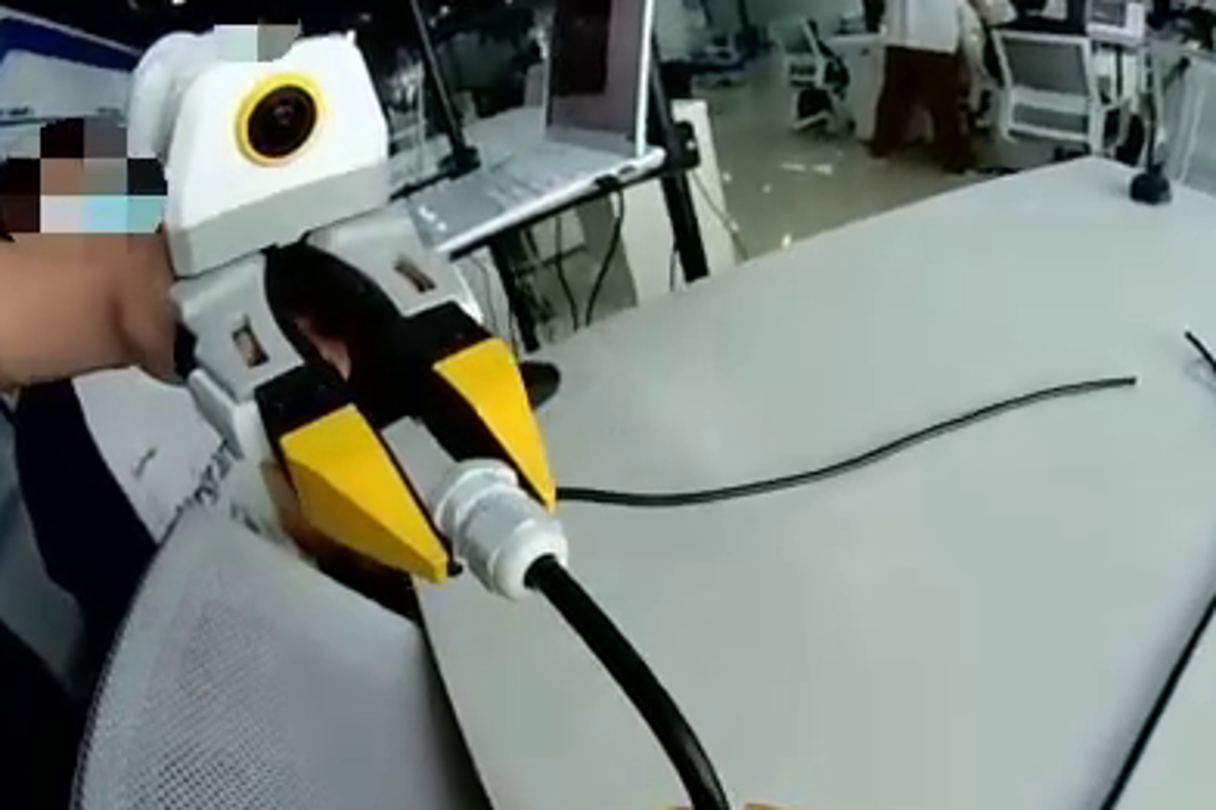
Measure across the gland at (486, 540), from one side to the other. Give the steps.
Physical span ≈ 2.0 cm
Edge pixels: (462, 564), (533, 498)
Span in the image = sqrt((533 - 462)^2 + (564 - 498)^2) = 97 px
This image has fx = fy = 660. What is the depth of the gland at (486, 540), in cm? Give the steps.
Depth = focal length * physical span / span in the image = 660 * 2.0 / 97 = 13.6 cm
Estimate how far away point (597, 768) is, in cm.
29.3
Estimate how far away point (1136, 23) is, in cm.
211.5
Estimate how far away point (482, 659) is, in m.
0.354
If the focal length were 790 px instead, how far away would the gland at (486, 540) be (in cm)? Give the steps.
Depth = focal length * physical span / span in the image = 790 * 2.0 / 97 = 16.3 cm
